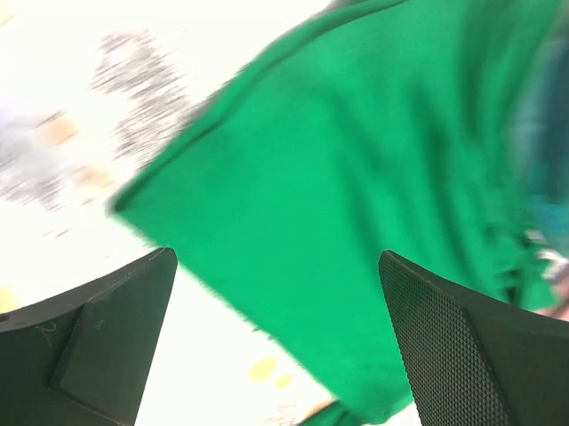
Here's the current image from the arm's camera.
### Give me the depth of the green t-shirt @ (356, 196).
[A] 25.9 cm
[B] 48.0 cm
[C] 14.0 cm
A

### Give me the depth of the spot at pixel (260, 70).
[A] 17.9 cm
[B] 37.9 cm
A

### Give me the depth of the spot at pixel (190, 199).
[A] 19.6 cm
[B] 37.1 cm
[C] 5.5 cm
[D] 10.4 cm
A

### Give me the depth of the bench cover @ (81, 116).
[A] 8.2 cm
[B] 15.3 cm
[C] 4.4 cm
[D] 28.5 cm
B

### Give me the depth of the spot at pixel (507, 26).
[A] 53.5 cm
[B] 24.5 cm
B

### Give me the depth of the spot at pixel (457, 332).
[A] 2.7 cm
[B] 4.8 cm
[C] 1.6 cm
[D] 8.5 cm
D

